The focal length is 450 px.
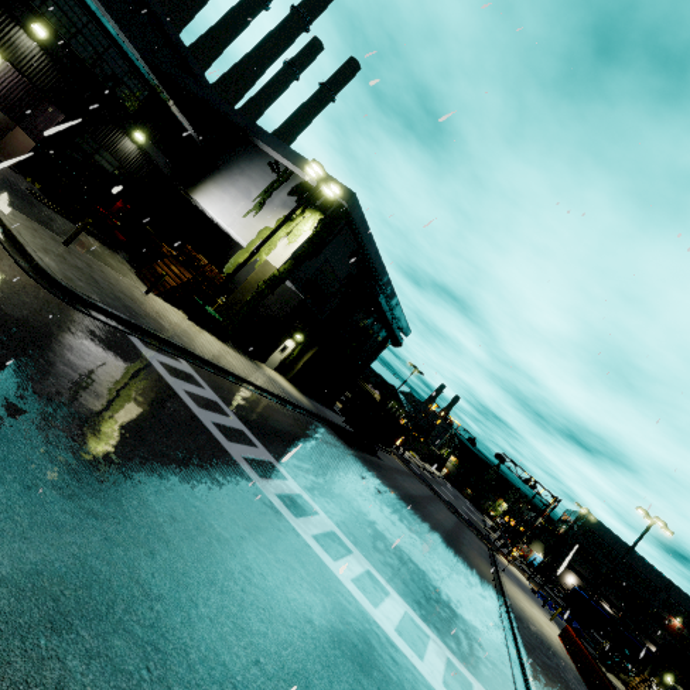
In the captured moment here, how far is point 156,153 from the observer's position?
26.5 metres

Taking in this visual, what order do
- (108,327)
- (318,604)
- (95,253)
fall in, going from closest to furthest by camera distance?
(318,604) < (108,327) < (95,253)

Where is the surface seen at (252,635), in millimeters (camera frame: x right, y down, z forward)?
(-1243, 3953, 6160)

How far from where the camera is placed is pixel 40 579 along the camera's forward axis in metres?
4.56

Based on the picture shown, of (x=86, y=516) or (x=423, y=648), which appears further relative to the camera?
(x=423, y=648)

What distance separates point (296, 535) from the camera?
1035cm

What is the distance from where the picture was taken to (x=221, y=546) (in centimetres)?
754

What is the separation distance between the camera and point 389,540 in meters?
16.6

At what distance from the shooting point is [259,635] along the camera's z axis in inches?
247

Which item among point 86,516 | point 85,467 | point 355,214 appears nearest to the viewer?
point 86,516

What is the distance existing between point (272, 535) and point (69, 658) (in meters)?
5.51

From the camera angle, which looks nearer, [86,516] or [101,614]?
[101,614]

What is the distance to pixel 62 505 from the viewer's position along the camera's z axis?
5671 millimetres

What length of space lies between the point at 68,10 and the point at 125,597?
962 inches

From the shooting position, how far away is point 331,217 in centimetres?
2499

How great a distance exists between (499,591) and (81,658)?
1096 inches

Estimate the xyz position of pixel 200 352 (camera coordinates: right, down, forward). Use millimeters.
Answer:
(-5627, 315, 18152)

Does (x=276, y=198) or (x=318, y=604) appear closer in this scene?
(x=318, y=604)

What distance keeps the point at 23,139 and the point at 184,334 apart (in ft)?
43.4

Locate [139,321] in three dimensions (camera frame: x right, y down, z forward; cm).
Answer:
(-656, -74, 1503)

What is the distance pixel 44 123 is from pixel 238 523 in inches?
908

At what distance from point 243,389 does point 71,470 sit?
13.7 meters

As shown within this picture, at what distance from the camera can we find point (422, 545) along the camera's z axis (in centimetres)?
2073
